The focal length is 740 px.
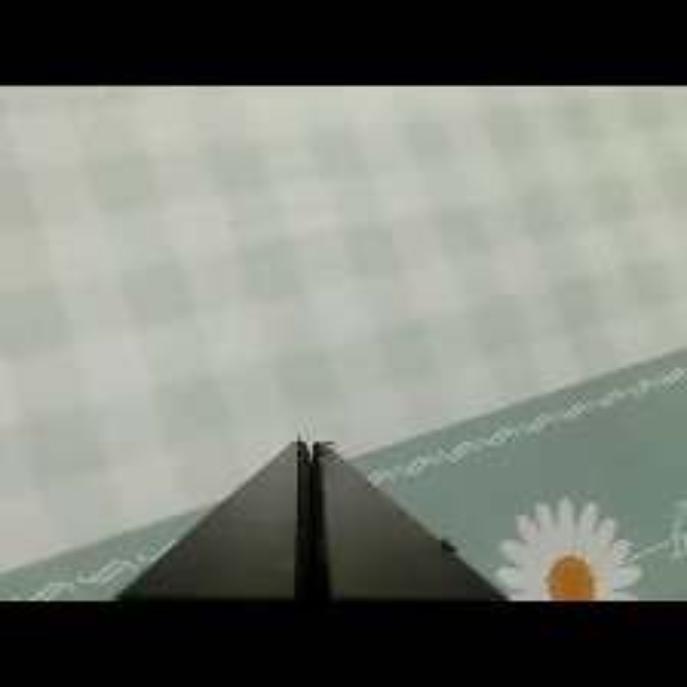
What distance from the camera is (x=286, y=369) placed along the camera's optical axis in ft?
1.565

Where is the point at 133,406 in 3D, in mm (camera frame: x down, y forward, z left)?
(30, 439, 111)

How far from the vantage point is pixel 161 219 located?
471 mm

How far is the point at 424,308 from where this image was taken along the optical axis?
1.708 ft

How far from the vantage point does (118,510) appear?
0.424 m

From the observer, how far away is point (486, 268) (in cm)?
54.4

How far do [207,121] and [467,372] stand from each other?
0.819 ft

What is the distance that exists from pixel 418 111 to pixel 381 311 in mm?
162

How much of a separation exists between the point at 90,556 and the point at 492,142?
0.413m

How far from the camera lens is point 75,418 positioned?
16.80 inches

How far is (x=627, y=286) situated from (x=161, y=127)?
0.376 metres

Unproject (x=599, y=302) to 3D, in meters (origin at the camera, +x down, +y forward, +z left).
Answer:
(-0.042, 0.575, -0.218)

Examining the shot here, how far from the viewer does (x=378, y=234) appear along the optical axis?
0.520 metres

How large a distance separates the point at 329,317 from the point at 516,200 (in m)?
0.186

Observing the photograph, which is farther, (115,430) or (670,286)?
(670,286)

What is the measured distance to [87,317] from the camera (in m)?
0.442

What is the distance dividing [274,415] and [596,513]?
0.248m

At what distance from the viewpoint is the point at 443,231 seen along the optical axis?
21.21 inches

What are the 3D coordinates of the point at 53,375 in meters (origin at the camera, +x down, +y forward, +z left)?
(0.012, 0.428, 0.155)
